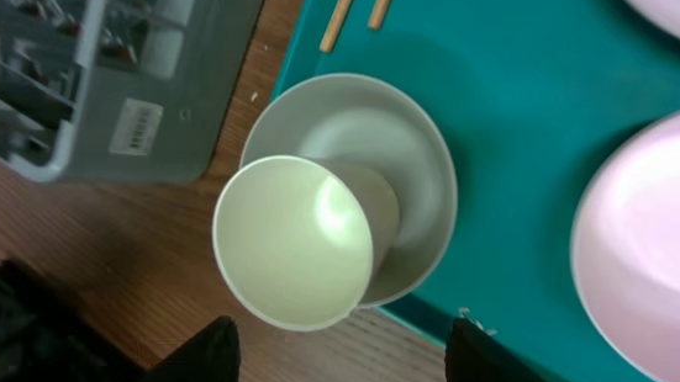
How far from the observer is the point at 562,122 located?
207 mm

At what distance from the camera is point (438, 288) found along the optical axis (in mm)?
238

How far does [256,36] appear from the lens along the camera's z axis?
0.273 metres

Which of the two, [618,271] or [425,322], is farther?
[425,322]

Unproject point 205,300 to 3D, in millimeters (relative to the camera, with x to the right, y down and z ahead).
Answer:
(-104, 84, 309)

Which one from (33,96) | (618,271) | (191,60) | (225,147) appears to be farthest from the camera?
(33,96)

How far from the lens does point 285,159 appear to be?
167 millimetres

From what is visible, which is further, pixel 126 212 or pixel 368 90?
pixel 126 212

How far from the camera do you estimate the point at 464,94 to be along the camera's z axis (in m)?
0.223

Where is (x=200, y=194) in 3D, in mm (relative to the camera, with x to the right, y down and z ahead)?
(-105, 2, 301)

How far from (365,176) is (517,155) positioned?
0.086 metres

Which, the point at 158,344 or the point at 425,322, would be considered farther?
the point at 158,344

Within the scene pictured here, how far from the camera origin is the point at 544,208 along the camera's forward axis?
21.4 centimetres

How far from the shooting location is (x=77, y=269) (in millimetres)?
361

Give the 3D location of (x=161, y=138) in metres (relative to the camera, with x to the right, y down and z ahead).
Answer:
(-0.110, -0.032, 0.246)

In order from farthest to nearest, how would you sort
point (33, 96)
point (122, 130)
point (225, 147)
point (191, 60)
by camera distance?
point (33, 96) → point (225, 147) → point (191, 60) → point (122, 130)

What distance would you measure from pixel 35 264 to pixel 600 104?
0.476 metres

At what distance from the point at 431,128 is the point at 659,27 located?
120 millimetres

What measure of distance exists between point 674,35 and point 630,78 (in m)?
0.025

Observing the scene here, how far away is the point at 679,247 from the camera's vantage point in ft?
0.602

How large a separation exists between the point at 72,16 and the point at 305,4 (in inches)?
7.57

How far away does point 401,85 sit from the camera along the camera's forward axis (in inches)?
9.28
